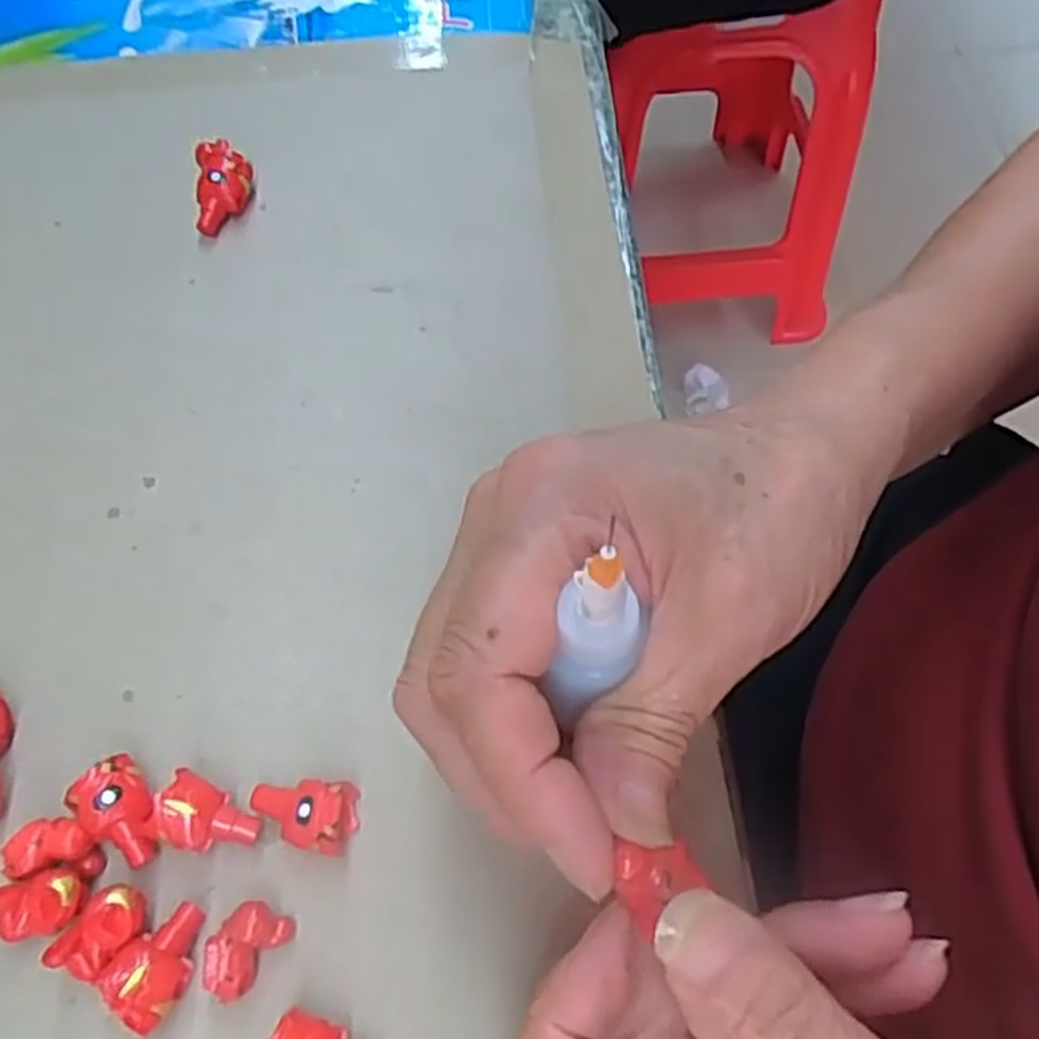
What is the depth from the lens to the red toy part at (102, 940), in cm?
20.4
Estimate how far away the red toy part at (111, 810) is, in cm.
21.5
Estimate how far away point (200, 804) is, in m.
0.206
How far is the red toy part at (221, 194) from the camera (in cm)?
30.9
